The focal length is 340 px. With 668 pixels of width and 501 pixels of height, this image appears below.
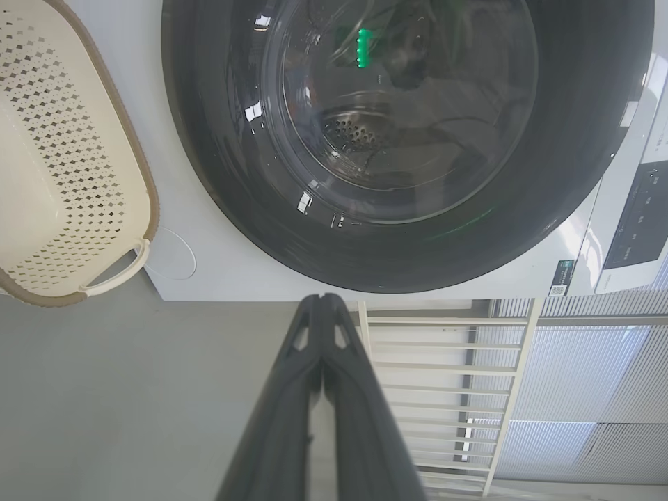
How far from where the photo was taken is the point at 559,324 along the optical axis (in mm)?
1505

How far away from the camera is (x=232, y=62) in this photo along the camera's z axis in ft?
1.159

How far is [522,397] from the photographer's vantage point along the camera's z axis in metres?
1.831

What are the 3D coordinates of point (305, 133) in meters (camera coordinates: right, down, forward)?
(-0.035, -0.150, 0.435)

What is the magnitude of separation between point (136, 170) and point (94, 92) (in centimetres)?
10.1

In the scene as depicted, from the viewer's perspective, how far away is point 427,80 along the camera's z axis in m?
0.382

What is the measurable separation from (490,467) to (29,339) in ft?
8.365

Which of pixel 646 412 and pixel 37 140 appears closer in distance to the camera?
pixel 37 140

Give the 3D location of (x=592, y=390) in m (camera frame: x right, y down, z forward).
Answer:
(1.318, 0.716, 1.714)

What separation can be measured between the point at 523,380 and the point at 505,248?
1.684 metres

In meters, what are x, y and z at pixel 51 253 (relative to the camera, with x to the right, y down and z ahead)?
(-0.355, 0.004, 0.417)

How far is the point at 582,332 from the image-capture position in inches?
59.62

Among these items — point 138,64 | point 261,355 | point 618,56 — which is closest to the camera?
point 618,56

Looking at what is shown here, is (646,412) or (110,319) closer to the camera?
(110,319)

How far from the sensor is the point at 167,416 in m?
0.652

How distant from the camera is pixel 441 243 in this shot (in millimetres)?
434

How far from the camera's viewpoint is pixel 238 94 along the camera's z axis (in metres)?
0.372

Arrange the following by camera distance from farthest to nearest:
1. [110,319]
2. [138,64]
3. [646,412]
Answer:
1. [646,412]
2. [110,319]
3. [138,64]

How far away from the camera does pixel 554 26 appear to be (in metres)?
0.305

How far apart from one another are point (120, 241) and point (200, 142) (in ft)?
0.574

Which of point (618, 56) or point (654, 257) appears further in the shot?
point (654, 257)

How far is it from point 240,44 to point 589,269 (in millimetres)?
526

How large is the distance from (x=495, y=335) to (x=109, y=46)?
68.67 inches
